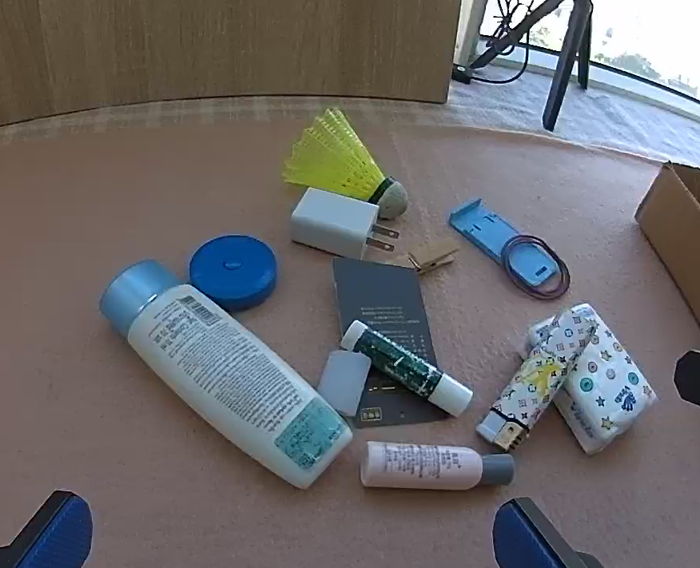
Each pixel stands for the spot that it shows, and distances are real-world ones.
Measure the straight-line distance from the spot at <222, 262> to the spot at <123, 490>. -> 5.3 inches
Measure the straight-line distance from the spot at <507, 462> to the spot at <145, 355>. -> 7.1 inches
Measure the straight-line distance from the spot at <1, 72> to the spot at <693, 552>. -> 25.5 inches
